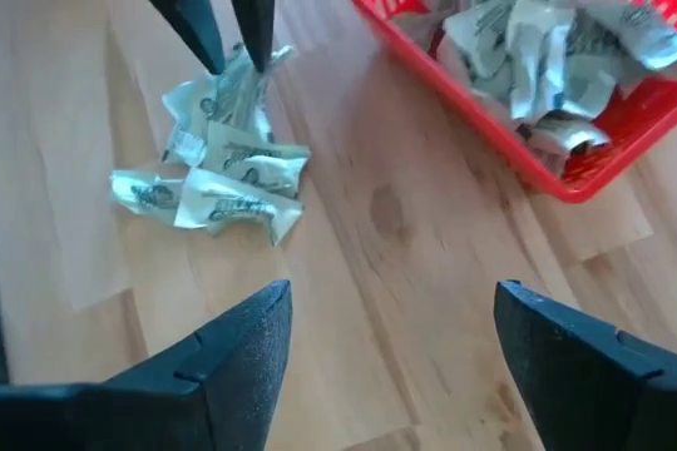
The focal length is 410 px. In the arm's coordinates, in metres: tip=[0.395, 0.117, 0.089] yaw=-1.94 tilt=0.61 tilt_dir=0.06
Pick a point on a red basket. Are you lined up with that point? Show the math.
Red basket: at (579, 113)
Spot straight below the gripper: (434, 300)
Offset right in the picture ≈ 0.065 m
Offset up in the picture ≈ 0.076 m
Picture right, in the arm's axes = (cos(yaw), sin(yaw)) = (cos(-1.94), sin(-1.94)) = (-0.361, -0.933)
Picture up, in the arm's axes = (-sin(yaw), cos(yaw)) = (0.933, -0.361)
Move = offset right × picture right + offset up × picture up = 0.065 × (-0.361, -0.933) + 0.076 × (0.933, -0.361) = (0.047, -0.088) m
New position = tip + move = (0.395, 0.117) + (0.047, -0.088) = (0.442, 0.029) m
Length of the move = √(0.047² + (-0.088)²) = 0.100 m
Lined up (within 0.02 m)? 0.100 ≥ 0.02, so no
